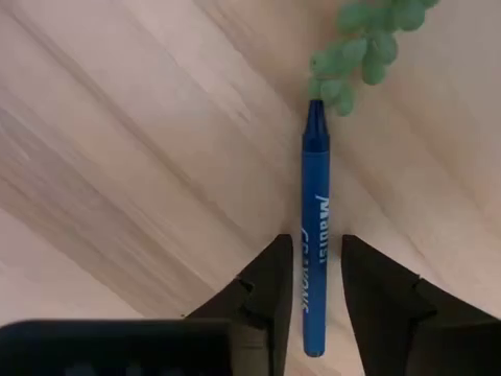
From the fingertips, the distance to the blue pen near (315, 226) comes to 0.6 in.
